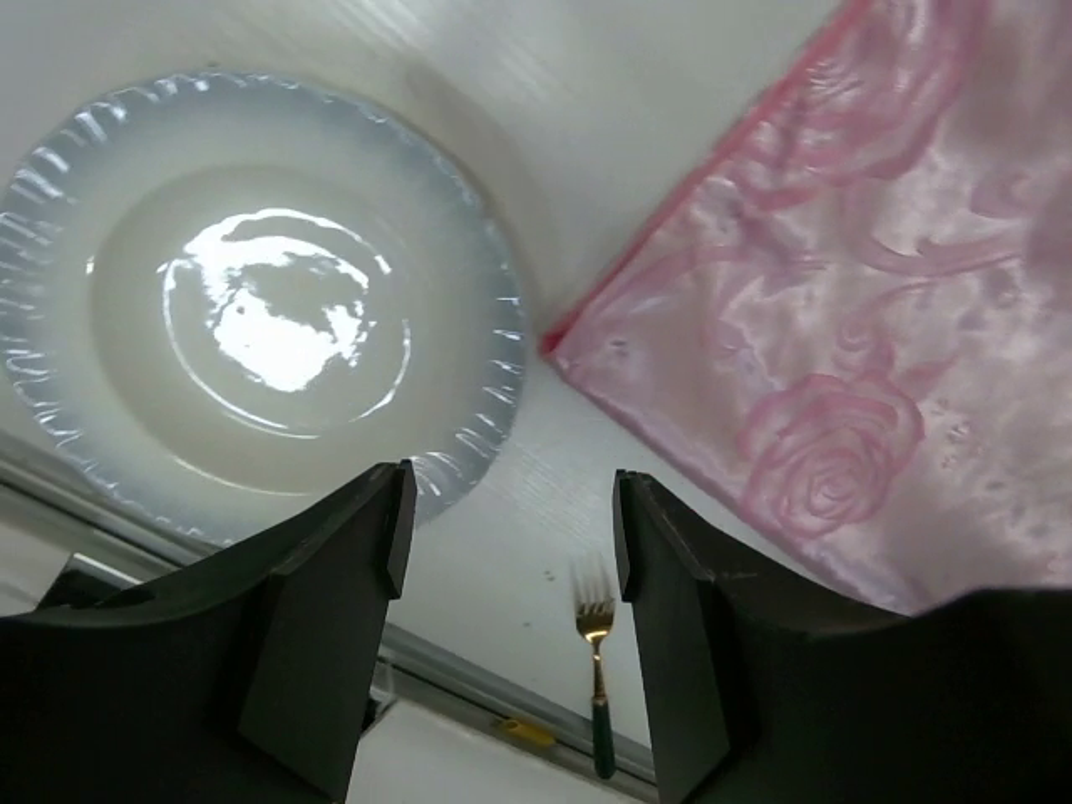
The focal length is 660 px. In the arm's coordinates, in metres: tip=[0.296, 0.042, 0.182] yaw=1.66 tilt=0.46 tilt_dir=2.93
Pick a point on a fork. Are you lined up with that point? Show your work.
Fork: pixel (593, 598)
Spot straight below the gripper: (476, 307)
Offset right in the image ≈ 0.067 m
Offset up in the image ≈ -0.197 m
Image right, in the arm's axes = (cos(yaw), sin(yaw)) = (cos(1.66), sin(1.66)) = (-0.089, 0.996)
Image up, in the arm's axes = (-sin(yaw), cos(yaw)) = (-0.996, -0.089)
Move = offset right × image right + offset up × image up = 0.067 × (-0.089, 0.996) + (-0.197) × (-0.996, -0.089) = (0.190, 0.084) m
New position = tip + move = (0.296, 0.042) + (0.190, 0.084) = (0.486, 0.126) m
Distance to move = √(0.190² + 0.084²) = 0.208 m
Lined up (within 0.02 m)? 0.208 ≥ 0.02, so no
